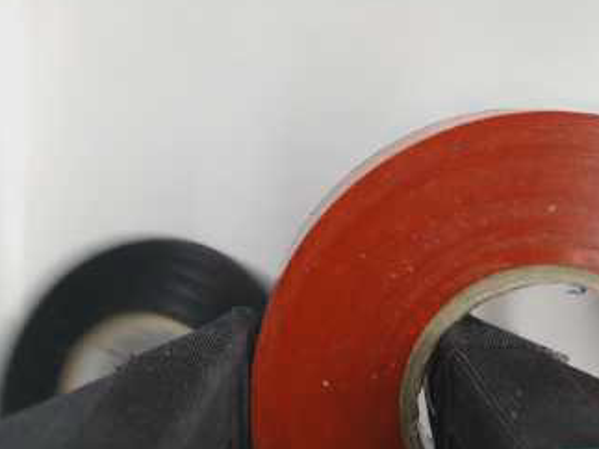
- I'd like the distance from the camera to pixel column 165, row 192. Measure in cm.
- About 27 cm
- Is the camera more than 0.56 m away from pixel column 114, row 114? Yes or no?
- No
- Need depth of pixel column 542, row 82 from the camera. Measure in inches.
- About 10 in
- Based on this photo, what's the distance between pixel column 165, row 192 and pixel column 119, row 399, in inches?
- About 6 in
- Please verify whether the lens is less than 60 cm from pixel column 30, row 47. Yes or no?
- Yes
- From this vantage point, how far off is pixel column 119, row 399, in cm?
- About 12 cm
